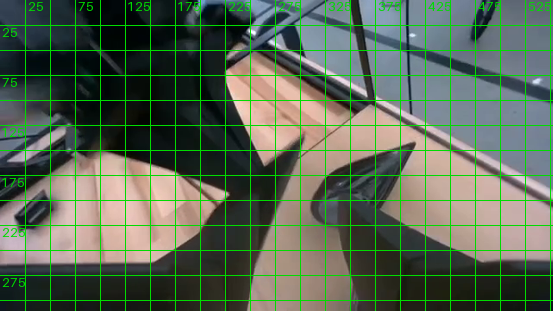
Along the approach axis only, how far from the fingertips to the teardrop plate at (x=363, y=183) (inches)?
4.7 in

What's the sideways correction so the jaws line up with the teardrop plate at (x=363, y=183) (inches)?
Right: 2.5 in

